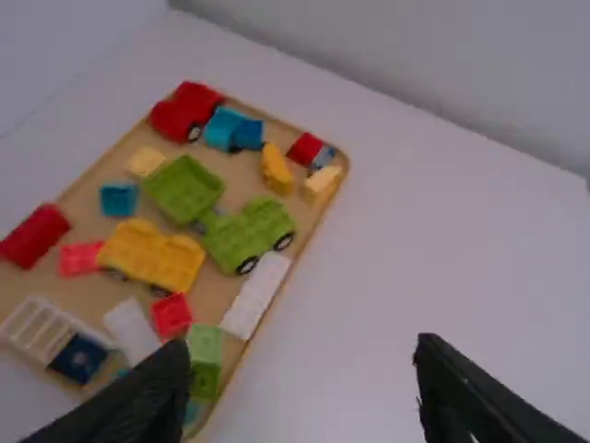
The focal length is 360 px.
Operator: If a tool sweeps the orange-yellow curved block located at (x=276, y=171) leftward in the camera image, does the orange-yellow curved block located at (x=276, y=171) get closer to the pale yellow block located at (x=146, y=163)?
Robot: yes
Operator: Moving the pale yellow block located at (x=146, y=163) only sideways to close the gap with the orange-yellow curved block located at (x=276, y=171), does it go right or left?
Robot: right
